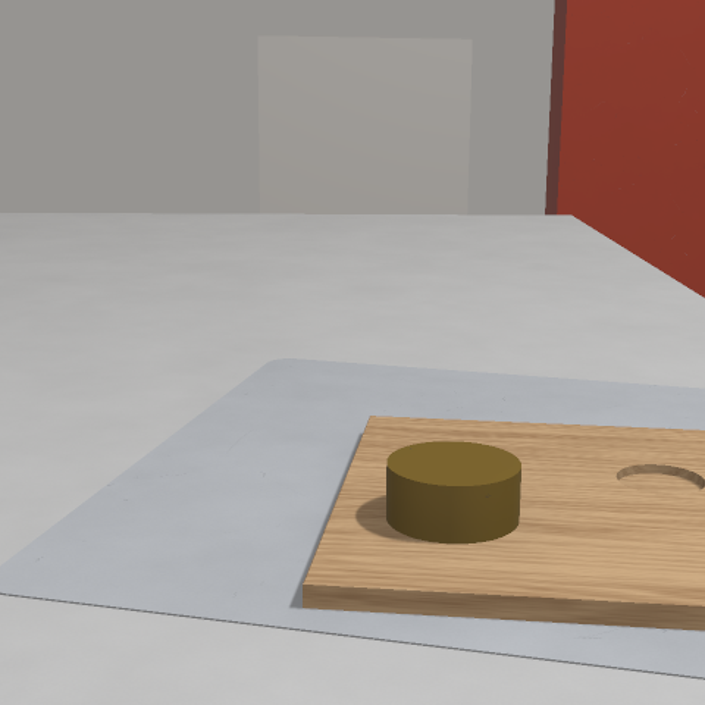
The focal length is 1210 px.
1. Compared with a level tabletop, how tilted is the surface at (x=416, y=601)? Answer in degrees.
90
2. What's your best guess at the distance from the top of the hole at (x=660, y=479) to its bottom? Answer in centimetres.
0.4
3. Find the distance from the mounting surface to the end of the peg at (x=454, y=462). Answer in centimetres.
2.0
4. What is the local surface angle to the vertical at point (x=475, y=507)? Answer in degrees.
0
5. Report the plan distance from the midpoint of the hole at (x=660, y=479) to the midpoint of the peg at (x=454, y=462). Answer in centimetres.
9.0
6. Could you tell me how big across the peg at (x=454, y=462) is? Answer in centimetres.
4.6
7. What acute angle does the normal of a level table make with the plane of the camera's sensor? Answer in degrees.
14
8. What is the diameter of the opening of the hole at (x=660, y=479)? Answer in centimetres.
3.3
